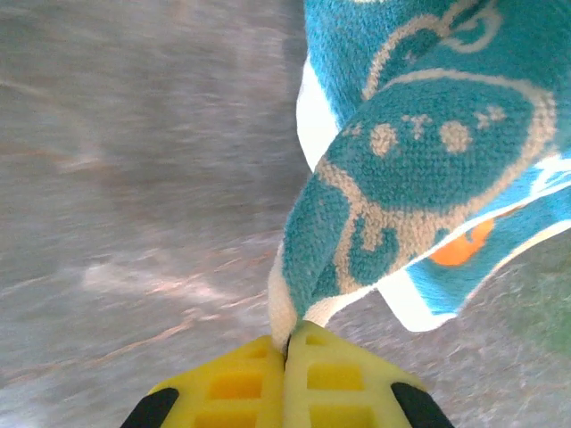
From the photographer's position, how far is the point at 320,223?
8.5 centimetres

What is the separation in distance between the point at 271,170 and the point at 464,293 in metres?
0.091

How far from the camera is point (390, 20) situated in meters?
0.106

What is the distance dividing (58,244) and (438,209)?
4.51 inches

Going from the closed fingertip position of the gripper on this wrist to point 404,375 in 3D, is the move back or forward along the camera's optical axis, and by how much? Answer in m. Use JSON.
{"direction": "back", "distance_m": 0.027}

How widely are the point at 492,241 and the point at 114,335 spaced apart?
6.18 inches

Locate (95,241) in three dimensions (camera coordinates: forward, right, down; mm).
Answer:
(115, -61, 9)

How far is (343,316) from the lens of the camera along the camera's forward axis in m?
0.151

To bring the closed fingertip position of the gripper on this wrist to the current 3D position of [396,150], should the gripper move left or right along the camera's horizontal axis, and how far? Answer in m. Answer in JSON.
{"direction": "right", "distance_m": 0.027}

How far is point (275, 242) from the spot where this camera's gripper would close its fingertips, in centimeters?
4.5

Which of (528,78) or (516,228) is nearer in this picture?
(528,78)

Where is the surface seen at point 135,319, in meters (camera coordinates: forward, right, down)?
(0.128, -0.053, 0.038)

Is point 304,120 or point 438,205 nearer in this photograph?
point 438,205

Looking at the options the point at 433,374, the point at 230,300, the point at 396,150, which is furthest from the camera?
the point at 433,374

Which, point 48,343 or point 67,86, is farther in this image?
point 48,343

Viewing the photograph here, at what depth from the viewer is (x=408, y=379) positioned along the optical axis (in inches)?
2.57

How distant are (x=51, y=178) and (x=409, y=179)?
0.338 ft

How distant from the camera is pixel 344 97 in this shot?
0.110 metres

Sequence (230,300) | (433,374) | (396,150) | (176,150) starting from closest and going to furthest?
(396,150) < (176,150) < (230,300) < (433,374)

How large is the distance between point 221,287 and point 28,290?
63 mm

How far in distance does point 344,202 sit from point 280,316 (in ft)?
0.105

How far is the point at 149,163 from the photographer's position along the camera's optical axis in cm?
11.1

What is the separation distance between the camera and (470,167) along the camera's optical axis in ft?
0.283

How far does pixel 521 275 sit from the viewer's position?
17.0 cm

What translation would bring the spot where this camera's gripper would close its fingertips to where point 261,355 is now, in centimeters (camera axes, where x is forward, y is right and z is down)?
(-1.6, -0.5, -0.4)

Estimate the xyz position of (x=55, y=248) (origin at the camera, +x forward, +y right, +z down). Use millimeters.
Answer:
(112, -73, 11)

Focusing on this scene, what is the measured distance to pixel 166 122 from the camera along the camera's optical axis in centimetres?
10.8
